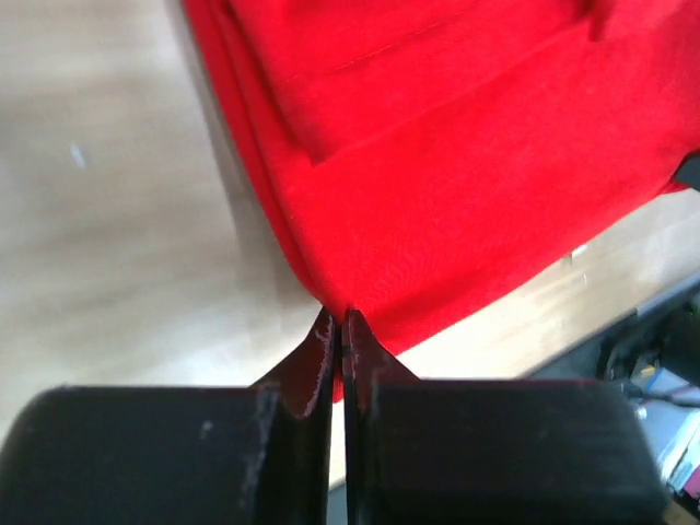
The z-distance from the camera to the surface at (154, 30) is 4.2 inches.
The surface at (27, 38) appears at a camera distance of 3.7 inches.
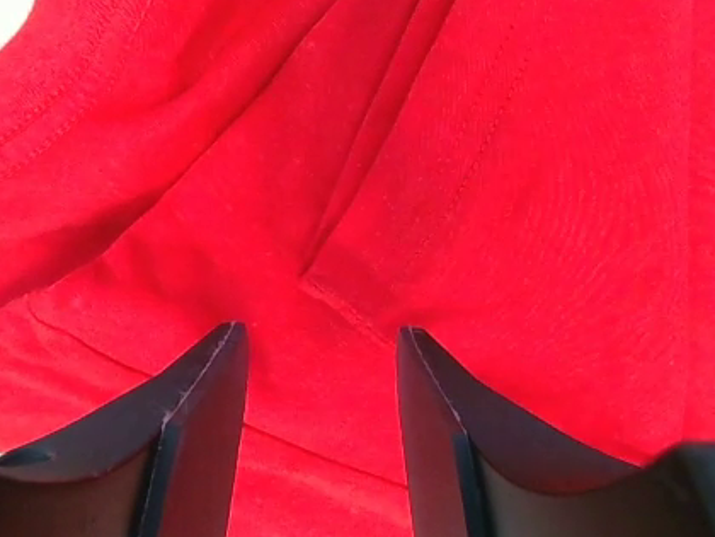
The z-distance from the camera to the surface at (484, 355) is 6.9 inches.
The surface at (417, 302) appears at a camera distance of 6.7 inches.
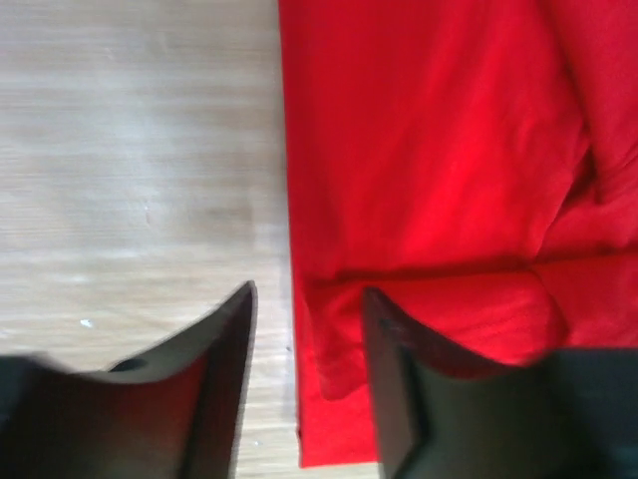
The z-distance from the camera to the surface at (477, 167) is 5.8 inches.
The surface at (424, 143) appears at a camera distance of 5.5 inches.
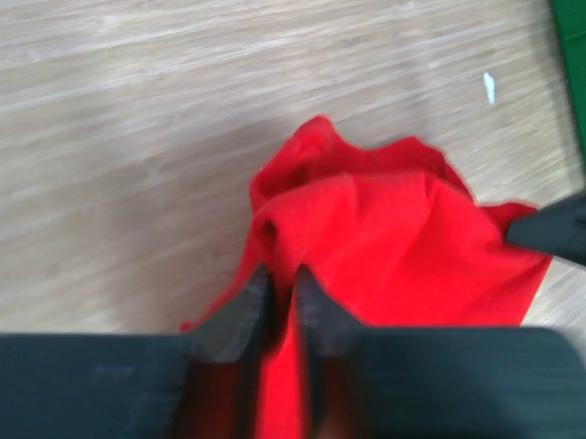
The z-distance from the camera to the surface at (28, 286) is 8.4 inches.
The surface at (150, 196) appears at a camera distance of 9.4 inches.
